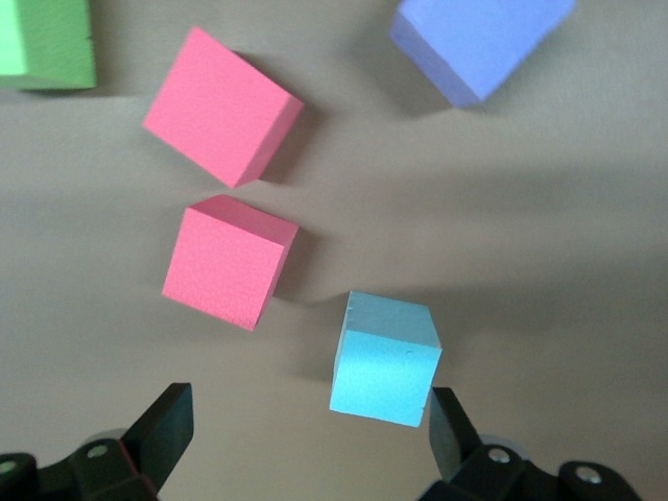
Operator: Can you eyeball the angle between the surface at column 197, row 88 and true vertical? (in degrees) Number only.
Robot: 90
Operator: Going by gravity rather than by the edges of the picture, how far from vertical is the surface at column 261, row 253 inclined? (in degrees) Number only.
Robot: 88
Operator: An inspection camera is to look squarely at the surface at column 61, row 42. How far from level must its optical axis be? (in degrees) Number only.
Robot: 0
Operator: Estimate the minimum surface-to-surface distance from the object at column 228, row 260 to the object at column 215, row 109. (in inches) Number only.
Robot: 0.8
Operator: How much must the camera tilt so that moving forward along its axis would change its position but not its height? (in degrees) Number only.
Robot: 74
